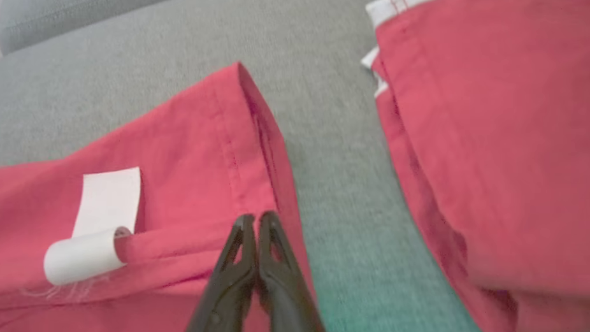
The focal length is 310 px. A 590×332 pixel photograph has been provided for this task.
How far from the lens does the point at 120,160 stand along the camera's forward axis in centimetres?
12.9

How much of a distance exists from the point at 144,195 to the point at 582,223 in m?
0.152

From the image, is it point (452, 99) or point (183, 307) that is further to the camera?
point (452, 99)

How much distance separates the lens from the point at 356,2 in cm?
22.6

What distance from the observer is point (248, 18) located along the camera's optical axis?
0.229 metres

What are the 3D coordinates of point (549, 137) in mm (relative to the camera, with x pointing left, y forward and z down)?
(-86, 118, -9)

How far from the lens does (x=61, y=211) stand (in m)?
0.122

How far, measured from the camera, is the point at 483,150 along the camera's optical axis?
122mm

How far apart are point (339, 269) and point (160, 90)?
14.8 cm

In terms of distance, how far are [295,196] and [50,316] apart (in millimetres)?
112

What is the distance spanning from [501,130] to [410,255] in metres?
0.056

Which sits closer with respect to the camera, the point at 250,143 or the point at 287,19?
the point at 250,143

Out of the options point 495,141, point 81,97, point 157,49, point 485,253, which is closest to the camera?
point 485,253

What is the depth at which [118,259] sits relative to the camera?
0.098m

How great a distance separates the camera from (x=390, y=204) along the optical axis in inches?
5.43

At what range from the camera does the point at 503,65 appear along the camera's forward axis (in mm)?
136

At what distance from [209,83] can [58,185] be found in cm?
8.0

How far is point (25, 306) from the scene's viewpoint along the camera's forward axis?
0.105m

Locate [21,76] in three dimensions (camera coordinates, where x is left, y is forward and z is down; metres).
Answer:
(0.214, 0.225, -0.072)

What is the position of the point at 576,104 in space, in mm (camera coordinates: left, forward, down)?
(-96, 120, -21)

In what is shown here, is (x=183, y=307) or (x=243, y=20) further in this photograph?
(x=243, y=20)

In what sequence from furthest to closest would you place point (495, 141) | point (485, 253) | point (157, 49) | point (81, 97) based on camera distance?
point (157, 49) > point (81, 97) > point (495, 141) > point (485, 253)

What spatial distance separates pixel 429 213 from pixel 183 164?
0.101m
